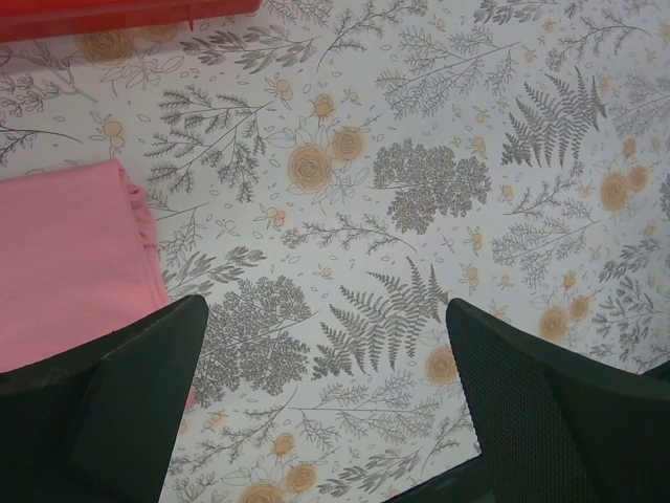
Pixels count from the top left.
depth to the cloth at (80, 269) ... 0.293m.
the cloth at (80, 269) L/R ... Left.
